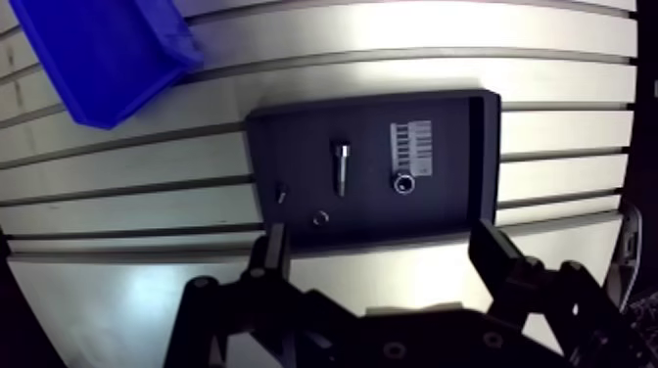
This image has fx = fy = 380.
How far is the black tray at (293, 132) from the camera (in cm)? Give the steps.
Physical size ≈ 21.0 cm
Opposite edges: (256, 183), (499, 156)
Apparent size = √((499 − 256)² + (183 − 156)²) = 244 px
Depth = focal length × physical size ÷ apparent size = 380 × 21.0 ÷ 244 = 32.7 cm
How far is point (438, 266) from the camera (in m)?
0.359
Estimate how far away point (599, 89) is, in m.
0.289
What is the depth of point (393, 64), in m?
0.297
